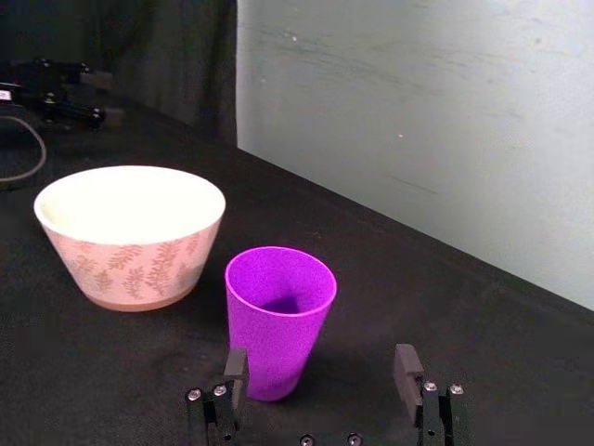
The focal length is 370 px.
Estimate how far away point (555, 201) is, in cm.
62.0
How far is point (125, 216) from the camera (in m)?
0.33
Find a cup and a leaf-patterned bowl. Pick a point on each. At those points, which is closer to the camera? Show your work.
Cup: at (279, 317), depth ≈ 18.9 cm
Leaf-patterned bowl: at (131, 233), depth ≈ 33.7 cm
Comparison: 18.9 < 33.7
Closer: cup
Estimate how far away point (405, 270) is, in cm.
38.9
